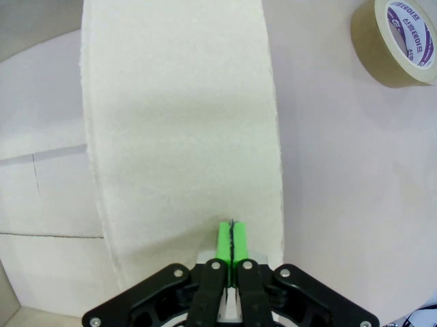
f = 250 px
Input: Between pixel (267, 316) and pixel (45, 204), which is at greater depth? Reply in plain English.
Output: Of pixel (267, 316) and pixel (45, 204), the camera is farther from pixel (45, 204).
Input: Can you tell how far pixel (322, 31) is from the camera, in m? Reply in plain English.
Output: Pixel (322, 31) is at a depth of 0.209 metres.
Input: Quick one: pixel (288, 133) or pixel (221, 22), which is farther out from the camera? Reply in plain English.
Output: Given pixel (221, 22) and pixel (288, 133), the farther one from the lens is pixel (288, 133).
